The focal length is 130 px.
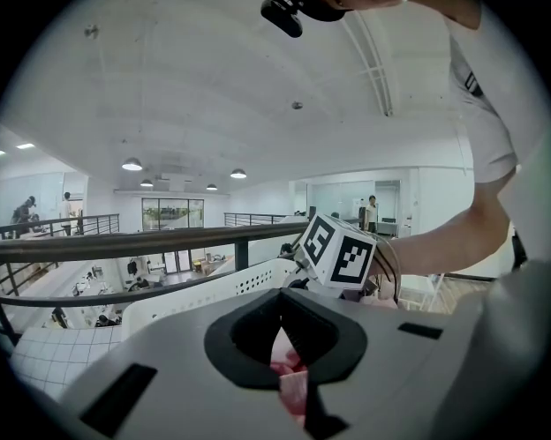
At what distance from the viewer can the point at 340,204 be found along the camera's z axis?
4.560m

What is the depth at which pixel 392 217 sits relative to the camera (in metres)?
4.687

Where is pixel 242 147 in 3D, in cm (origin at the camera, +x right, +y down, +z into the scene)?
(-117.0, -256.8, 430.6)

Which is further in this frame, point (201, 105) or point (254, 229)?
point (201, 105)

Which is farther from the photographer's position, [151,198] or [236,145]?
[151,198]

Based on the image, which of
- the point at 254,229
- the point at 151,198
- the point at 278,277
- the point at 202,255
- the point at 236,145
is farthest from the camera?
the point at 202,255

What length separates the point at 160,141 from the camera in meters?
3.114

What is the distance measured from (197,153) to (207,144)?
2.572 feet

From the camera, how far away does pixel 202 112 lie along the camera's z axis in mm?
2505

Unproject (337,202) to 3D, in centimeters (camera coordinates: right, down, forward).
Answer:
(229.0, -65.1, 462.6)

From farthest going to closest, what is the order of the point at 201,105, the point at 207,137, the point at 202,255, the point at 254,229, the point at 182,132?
the point at 202,255 > the point at 207,137 > the point at 182,132 > the point at 201,105 > the point at 254,229

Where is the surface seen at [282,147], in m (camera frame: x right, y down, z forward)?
(0.219, -2.393, 4.073)

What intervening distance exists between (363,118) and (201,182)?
645.9 cm

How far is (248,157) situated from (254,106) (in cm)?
253.5

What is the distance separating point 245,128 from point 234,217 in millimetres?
3755

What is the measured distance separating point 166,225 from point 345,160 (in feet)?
25.159

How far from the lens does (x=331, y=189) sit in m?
4.733

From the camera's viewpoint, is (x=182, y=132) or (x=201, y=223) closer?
(x=182, y=132)

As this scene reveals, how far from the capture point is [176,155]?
408.0cm

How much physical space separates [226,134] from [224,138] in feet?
0.817

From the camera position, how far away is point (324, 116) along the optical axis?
9.121 ft

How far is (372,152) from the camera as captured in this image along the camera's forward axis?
2.411 meters

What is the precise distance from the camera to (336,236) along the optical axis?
0.127 meters
